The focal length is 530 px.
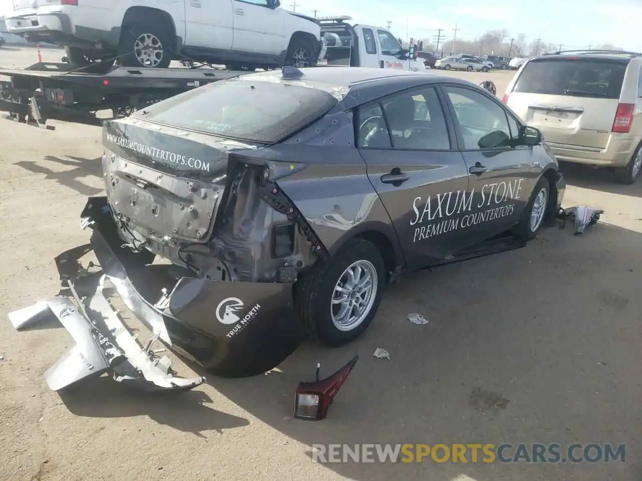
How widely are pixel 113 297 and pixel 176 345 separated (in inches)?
43.9

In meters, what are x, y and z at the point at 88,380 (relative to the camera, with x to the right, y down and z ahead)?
(-1.26, 0.76, 2.88)

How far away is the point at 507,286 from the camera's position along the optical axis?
15.4 ft

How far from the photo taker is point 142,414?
2875mm

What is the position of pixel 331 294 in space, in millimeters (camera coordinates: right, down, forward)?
(63, 333, 3270)

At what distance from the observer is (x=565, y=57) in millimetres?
8125

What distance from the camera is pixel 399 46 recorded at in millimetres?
13336

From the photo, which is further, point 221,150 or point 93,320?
point 93,320

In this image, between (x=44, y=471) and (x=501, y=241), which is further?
(x=501, y=241)

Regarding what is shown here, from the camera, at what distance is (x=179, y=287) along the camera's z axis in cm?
282

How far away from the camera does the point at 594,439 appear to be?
2838 mm

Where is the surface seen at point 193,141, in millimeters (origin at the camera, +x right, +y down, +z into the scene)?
(-712, -558, 2969)

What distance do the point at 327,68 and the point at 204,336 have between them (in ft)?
7.93

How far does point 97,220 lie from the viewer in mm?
3848

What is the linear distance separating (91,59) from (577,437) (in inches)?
330

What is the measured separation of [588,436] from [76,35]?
7261 millimetres

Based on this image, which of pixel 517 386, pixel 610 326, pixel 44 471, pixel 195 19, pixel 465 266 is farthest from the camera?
pixel 195 19

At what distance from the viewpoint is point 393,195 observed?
3.50m

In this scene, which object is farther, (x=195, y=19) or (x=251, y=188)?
(x=195, y=19)

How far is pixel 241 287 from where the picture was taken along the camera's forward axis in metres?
2.80

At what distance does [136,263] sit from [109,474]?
5.55 ft

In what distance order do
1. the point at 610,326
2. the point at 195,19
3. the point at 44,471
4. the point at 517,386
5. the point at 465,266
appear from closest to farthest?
the point at 44,471 → the point at 517,386 → the point at 610,326 → the point at 465,266 → the point at 195,19

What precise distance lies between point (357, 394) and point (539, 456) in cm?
101
